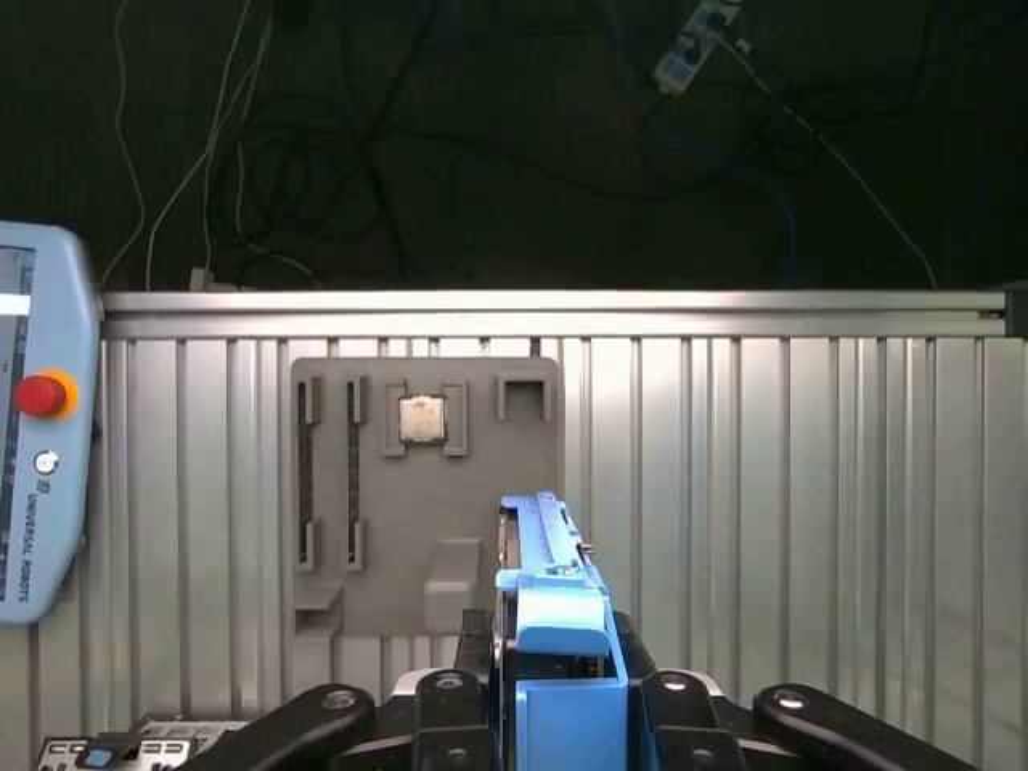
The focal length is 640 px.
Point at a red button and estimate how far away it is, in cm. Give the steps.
Pixel: (40, 397)
Opposite edges: (40, 376), (40, 416)
Apparent size = 416 - 376 = 40 px
True size ~ 2.8 cm
Distance from the camera = focal length * true size / apparent size = 640 * 2.8 / 40 = 44.8 cm
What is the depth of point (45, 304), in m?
0.460
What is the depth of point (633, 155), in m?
1.339
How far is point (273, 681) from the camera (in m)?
0.502
